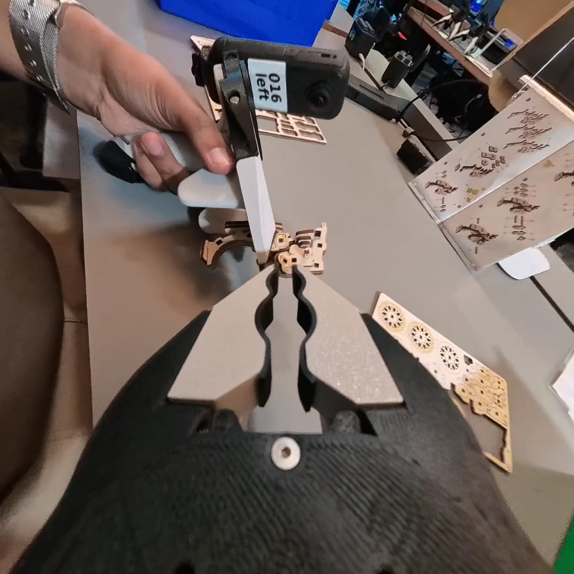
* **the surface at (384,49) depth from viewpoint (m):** 1.881
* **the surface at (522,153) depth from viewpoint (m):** 0.310
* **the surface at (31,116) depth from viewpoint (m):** 0.917
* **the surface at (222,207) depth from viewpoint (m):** 0.160
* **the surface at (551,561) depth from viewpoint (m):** 0.187
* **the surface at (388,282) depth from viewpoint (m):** 0.273
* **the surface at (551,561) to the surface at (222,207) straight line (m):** 0.364
